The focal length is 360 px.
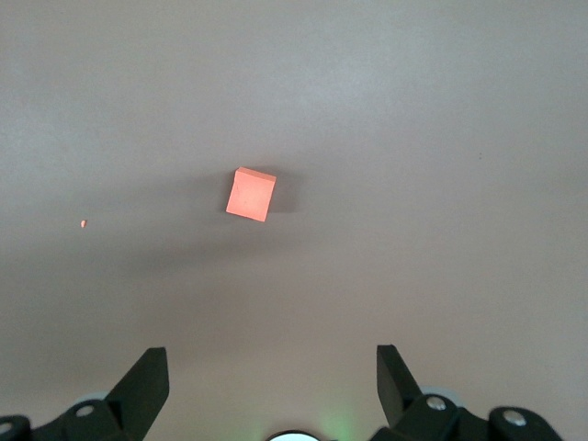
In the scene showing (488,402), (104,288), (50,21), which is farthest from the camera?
(488,402)

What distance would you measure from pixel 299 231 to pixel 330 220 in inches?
2.19

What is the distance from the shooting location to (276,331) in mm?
645

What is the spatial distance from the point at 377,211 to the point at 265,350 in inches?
12.81

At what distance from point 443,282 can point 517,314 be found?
0.526ft

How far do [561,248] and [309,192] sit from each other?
45.2cm

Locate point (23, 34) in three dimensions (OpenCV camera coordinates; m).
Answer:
(-0.392, -0.270, 0.508)

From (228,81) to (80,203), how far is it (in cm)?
31.2

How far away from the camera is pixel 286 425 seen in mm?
704

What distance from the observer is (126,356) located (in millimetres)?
653

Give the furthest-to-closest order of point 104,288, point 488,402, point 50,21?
1. point 488,402
2. point 104,288
3. point 50,21

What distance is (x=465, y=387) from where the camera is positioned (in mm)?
687

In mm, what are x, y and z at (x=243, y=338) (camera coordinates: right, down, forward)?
(-96, 213, 648)

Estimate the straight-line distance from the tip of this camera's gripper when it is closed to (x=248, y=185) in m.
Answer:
0.374

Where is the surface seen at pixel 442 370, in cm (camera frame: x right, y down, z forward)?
(27.9, 28.5, 67.6)

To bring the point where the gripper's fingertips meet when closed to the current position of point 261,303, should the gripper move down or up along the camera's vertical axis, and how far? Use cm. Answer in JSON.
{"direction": "down", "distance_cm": 8.5}

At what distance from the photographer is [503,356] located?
2.195ft

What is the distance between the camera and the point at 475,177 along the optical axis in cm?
57.6

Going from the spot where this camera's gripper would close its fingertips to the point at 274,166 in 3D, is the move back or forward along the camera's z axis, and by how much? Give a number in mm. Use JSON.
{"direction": "forward", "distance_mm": 403}

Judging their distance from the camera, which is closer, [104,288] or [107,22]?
[107,22]

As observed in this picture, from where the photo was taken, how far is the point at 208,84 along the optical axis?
0.531 metres

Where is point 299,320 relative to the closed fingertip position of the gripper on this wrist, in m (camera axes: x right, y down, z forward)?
(0.017, 0.117, 0.477)

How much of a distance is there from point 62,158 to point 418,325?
66.5 centimetres

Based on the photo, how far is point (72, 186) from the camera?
0.568 meters

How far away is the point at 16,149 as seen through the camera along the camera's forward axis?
550 mm

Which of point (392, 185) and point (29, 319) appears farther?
point (29, 319)

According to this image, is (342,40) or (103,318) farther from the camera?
(103,318)
